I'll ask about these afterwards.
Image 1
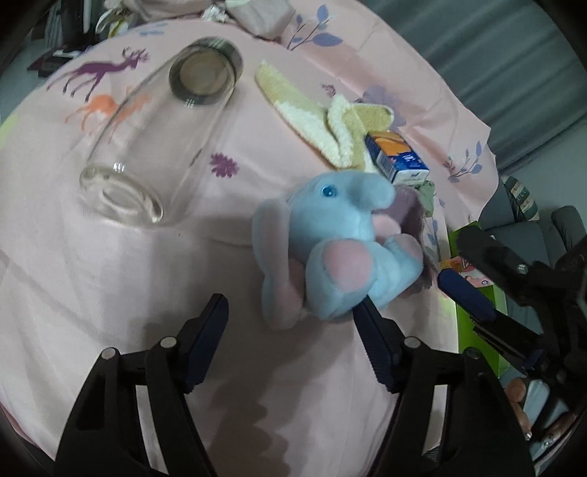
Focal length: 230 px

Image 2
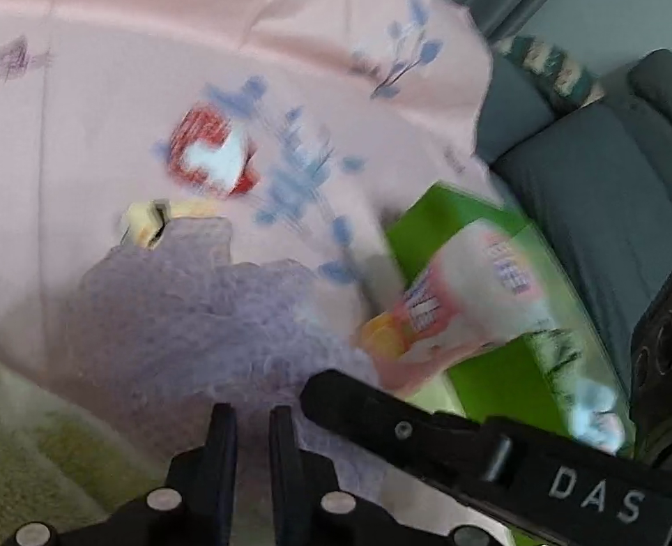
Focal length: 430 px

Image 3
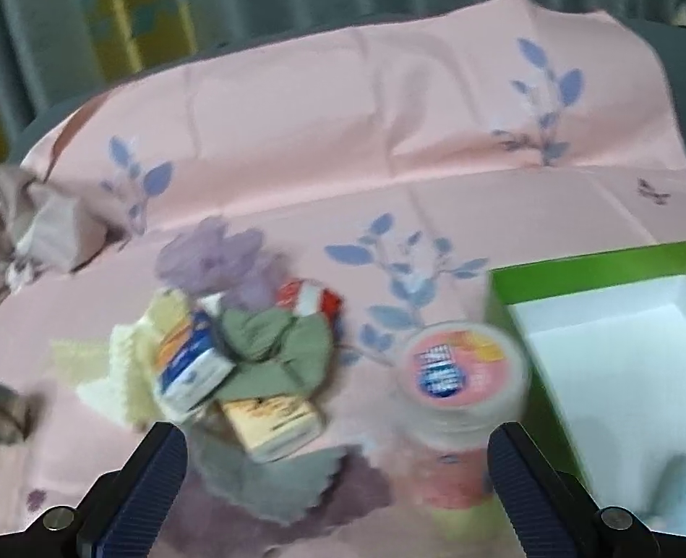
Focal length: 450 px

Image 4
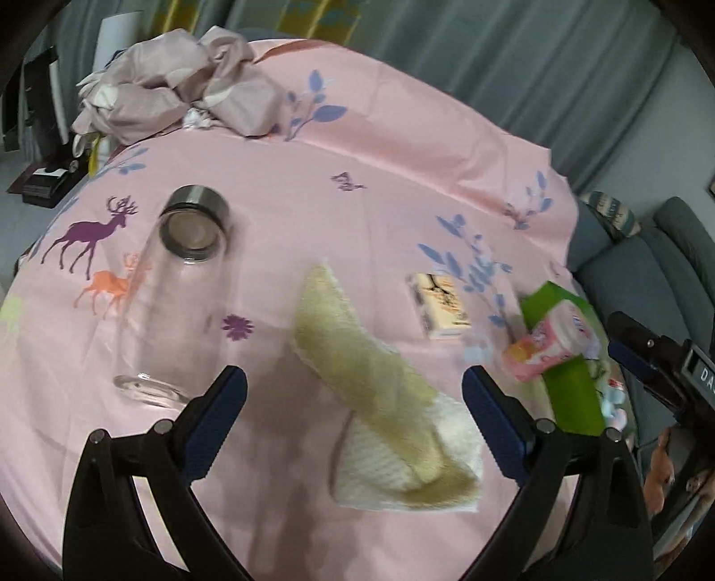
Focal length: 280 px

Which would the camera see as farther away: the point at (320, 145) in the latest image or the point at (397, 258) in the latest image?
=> the point at (320, 145) in the latest image
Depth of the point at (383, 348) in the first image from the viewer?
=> 7.4 centimeters
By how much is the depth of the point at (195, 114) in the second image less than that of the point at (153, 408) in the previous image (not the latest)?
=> 4.1 centimeters
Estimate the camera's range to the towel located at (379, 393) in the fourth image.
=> 18.7 centimeters
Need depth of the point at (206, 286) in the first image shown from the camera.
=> 12.4 centimeters
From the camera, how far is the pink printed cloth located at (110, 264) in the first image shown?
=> 9.5 centimeters
